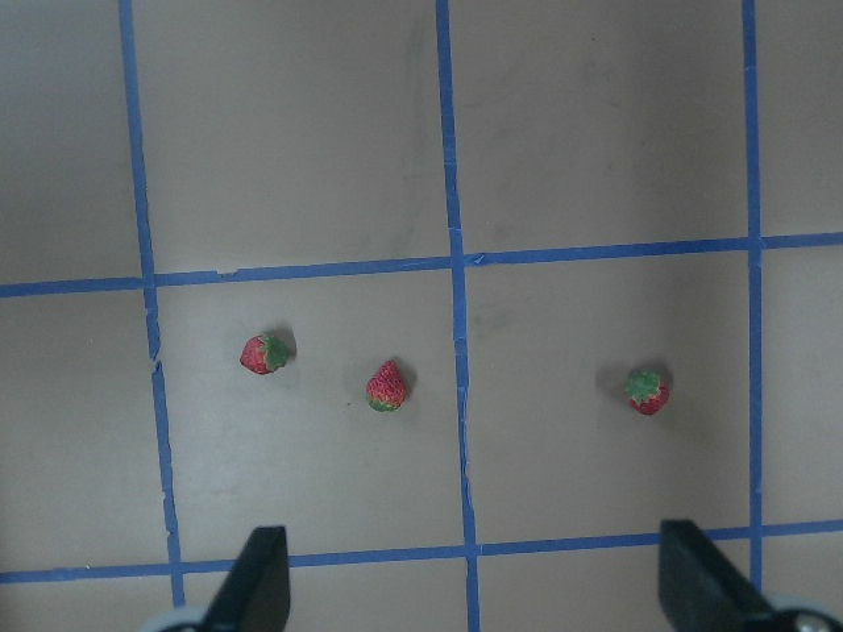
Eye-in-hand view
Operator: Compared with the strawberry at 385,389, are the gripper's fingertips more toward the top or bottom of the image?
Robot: bottom
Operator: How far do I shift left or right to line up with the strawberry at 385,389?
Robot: 4.5 cm left
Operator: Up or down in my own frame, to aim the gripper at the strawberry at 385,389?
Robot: down
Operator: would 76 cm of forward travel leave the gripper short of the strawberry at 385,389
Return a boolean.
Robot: false
